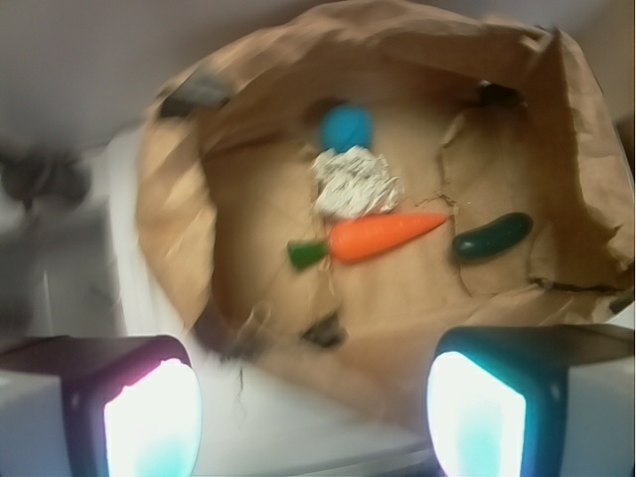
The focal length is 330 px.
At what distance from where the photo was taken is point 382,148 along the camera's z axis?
0.26m

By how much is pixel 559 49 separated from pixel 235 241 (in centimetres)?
23.0

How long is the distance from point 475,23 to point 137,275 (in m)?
0.30

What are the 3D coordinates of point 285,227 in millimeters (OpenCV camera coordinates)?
(-13, -13, 257)

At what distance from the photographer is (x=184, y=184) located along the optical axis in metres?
0.16

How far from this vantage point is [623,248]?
137 millimetres

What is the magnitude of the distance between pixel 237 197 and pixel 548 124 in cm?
21.7

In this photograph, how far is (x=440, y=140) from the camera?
0.26 meters

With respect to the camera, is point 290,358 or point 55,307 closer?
point 290,358

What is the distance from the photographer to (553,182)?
0.22m

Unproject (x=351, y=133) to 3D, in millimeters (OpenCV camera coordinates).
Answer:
(35, -78, 232)

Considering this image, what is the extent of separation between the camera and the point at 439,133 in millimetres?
257

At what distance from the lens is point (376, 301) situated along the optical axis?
24.8 centimetres

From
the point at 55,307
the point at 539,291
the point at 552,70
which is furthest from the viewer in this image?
the point at 55,307

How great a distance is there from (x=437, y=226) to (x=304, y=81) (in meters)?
0.15

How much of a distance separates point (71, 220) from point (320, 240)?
240mm

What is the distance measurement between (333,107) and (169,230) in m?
0.16

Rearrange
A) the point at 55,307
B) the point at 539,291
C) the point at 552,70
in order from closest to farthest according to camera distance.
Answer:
the point at 552,70 < the point at 539,291 < the point at 55,307

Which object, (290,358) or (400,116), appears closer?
(290,358)

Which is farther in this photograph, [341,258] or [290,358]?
[341,258]

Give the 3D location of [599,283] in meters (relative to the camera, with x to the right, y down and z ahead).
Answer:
(0.164, 0.022, 0.166)

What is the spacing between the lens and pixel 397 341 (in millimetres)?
236

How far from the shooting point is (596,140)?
143 millimetres
